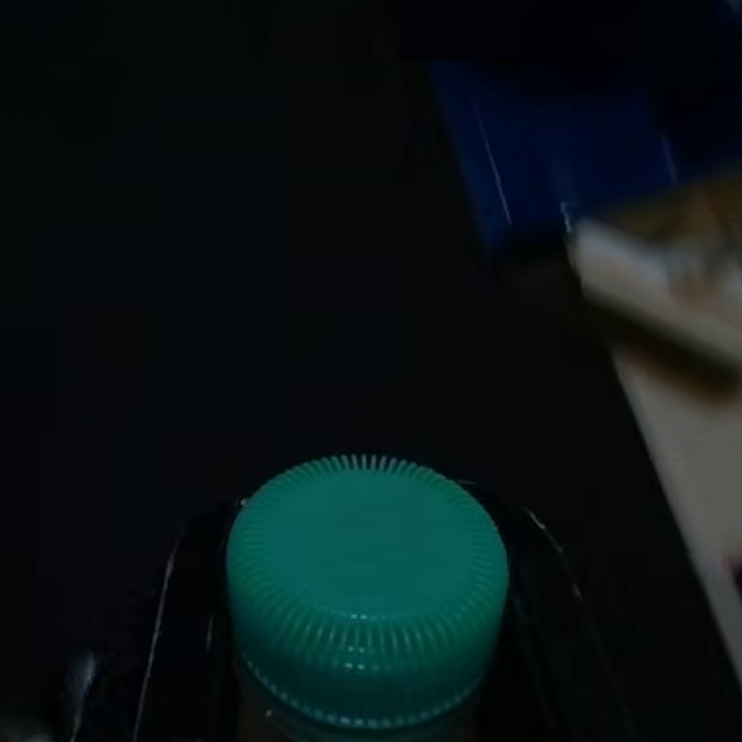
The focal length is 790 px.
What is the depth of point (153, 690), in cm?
6.9
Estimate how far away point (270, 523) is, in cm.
7.7
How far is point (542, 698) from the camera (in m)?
0.068
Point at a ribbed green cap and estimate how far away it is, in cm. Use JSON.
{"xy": [367, 567], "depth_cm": 7.1}
